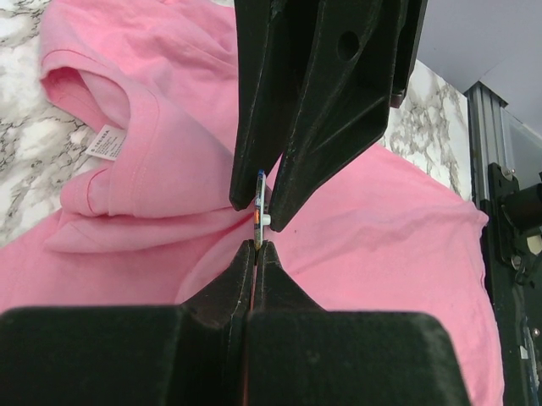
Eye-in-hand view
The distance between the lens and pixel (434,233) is 441 millimeters.
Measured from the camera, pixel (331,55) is 121 millimeters away.
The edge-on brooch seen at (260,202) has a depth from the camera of 144 millimeters.
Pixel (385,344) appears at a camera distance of 31 millimeters.
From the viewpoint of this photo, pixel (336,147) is 165 millimeters away.
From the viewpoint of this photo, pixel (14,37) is 285 millimeters away.
